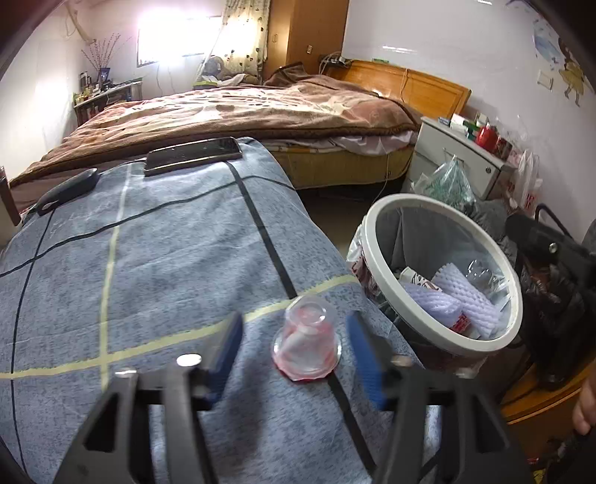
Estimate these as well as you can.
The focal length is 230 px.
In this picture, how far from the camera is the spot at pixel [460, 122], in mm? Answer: 719 mm
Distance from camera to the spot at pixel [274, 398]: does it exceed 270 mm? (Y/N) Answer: N
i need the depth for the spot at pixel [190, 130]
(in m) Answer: 0.552 m
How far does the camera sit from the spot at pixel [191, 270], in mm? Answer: 171 mm
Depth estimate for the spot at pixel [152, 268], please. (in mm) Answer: 168 mm
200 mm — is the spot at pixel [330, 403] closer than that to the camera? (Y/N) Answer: Y
